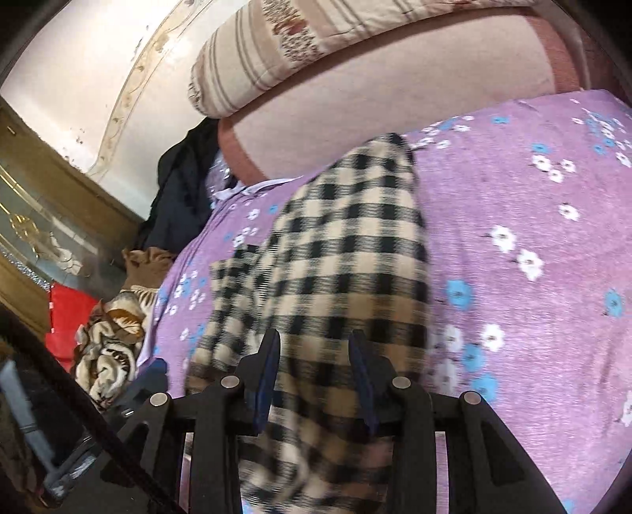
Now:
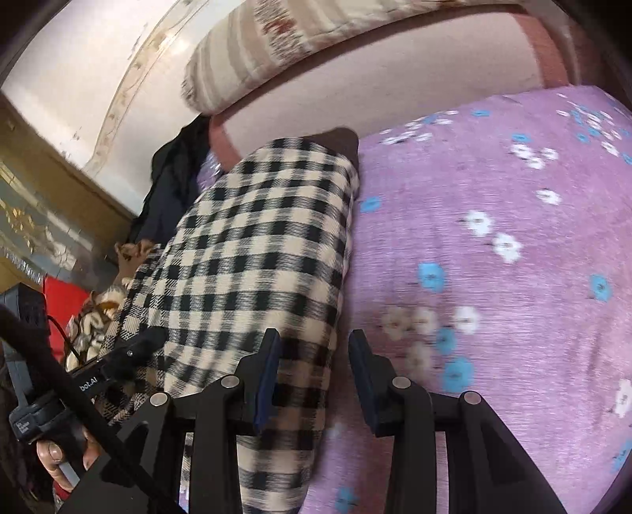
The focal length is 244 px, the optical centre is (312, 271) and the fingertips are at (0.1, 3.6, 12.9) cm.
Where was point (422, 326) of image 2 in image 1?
[450, 344]
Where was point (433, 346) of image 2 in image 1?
[461, 363]
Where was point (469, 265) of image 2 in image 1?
[494, 282]
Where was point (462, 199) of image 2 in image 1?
[487, 213]
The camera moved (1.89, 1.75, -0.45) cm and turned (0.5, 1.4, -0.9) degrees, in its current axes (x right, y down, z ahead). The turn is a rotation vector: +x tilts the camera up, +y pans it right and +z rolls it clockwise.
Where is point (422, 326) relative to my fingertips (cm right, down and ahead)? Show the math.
Same point in image 1: (450, 344)
Lens distortion: too large to triangulate
Estimated depth ≈ 16.5 cm
Right of the camera ≈ 8.1 cm
Down from the camera ≈ 4.1 cm
Offset = (right, down, depth) − fingertips = (8.1, 4.1, 16.5) − (0.1, 3.6, 12.9) = (8.0, 0.5, 3.6) cm
Between the fingers? no
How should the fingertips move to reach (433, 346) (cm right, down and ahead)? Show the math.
Same point in image 1: (461, 363)
Lens distortion: too large to triangulate
Estimated depth ≈ 15.3 cm
Right of the camera ≈ 8.7 cm
Down from the camera ≈ 5.4 cm
Offset = (right, down, depth) − fingertips = (8.7, 5.4, 15.3) − (0.1, 3.6, 12.9) = (8.6, 1.8, 2.4) cm
Between the fingers? no
